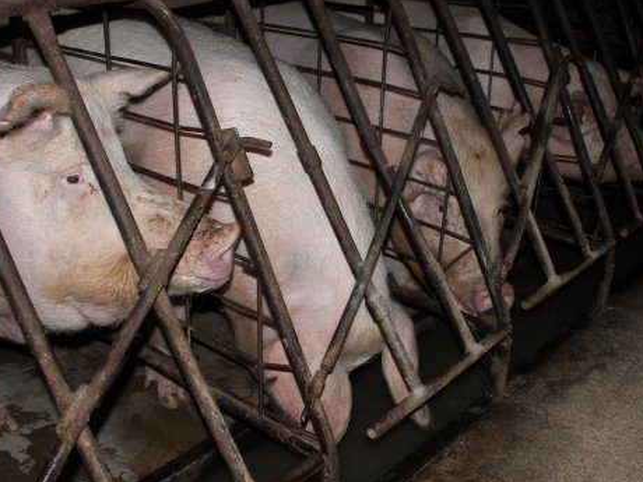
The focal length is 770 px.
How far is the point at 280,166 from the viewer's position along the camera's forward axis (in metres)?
2.90

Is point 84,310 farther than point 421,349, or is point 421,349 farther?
point 421,349

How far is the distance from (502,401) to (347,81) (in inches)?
60.9

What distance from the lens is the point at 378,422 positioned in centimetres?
255

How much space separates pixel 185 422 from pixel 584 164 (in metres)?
2.24

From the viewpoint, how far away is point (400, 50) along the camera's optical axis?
3949mm

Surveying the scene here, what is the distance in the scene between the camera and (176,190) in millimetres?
3070

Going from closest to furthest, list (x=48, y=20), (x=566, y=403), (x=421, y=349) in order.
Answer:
(x=48, y=20) < (x=566, y=403) < (x=421, y=349)

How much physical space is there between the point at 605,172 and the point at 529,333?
1385mm

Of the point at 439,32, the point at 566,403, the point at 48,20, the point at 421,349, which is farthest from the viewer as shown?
the point at 439,32

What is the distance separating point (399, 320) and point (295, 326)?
17.7 inches

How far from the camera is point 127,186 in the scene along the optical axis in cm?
253

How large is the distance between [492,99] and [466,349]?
2.44m

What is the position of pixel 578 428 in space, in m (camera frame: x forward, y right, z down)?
(3.11, 1.06, 0.78)

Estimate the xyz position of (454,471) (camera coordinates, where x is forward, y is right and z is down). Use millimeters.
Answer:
(2857, 503, 871)

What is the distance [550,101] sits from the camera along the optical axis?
10.4 ft

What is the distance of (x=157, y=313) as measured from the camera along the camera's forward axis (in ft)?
6.72

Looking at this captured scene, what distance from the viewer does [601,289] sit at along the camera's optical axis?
3.98 meters

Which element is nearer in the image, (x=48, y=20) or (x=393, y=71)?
(x=48, y=20)

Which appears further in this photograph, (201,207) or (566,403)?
(566,403)

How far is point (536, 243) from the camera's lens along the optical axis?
334 cm

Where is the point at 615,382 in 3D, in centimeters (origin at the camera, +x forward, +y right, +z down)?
(341, 134, 64)

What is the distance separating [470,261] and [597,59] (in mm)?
3422
